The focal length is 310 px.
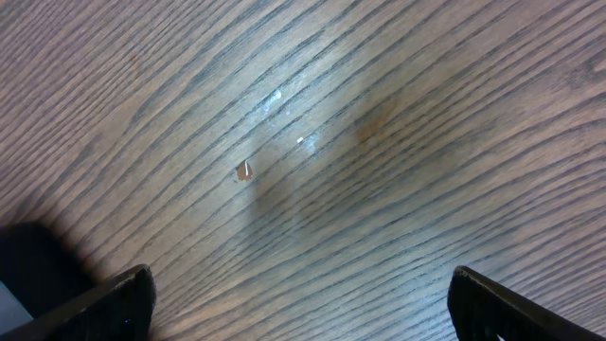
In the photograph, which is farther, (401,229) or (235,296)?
(235,296)

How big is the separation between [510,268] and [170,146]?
0.667 feet

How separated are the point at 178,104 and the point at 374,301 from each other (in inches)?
6.34

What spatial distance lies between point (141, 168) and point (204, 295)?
88 millimetres

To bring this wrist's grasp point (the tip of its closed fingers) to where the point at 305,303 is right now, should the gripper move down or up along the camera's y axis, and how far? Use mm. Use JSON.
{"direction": "down", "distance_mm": 47}

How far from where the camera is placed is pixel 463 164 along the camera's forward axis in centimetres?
16.0

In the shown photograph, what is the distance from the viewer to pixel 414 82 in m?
0.156

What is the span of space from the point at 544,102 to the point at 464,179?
0.053 metres

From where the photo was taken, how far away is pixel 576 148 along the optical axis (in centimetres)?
15.3

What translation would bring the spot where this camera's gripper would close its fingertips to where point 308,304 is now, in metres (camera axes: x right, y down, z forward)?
(0.005, 0.048, 0.092)

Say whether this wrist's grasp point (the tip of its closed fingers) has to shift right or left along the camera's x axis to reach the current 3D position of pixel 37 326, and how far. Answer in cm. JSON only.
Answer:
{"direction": "left", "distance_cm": 5.0}

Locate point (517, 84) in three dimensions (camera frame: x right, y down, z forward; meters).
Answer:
(0.107, -0.042, 0.150)

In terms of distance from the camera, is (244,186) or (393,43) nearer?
(393,43)

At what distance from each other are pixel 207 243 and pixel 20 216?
128 millimetres

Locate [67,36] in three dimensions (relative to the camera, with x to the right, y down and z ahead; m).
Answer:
(-0.132, -0.075, 0.172)

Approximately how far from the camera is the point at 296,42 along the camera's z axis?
0.159 m

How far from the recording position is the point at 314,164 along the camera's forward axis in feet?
0.556

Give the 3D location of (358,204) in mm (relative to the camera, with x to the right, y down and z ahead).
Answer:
(32, 19, 171)

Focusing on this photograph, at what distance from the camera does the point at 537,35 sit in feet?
0.477

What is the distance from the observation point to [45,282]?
0.573 feet

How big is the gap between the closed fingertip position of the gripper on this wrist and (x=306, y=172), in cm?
8.3

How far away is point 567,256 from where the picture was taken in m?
0.163

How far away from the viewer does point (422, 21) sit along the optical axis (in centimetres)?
15.0

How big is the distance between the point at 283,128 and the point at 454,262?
0.121 metres

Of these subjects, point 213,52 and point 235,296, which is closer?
point 213,52
